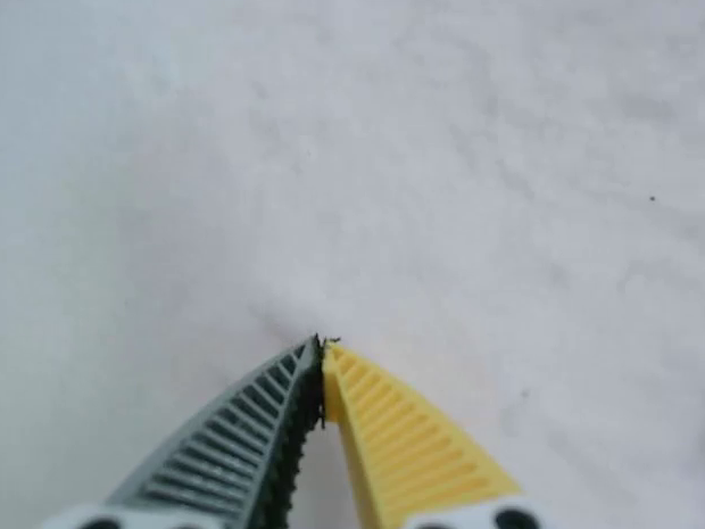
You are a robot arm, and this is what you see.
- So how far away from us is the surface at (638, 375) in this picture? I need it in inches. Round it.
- 5 in
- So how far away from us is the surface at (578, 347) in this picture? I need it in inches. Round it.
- 5 in
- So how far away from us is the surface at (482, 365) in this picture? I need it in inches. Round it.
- 6 in
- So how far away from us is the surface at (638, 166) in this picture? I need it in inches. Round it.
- 5 in
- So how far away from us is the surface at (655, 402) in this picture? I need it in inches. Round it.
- 5 in
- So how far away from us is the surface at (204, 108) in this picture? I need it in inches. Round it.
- 7 in
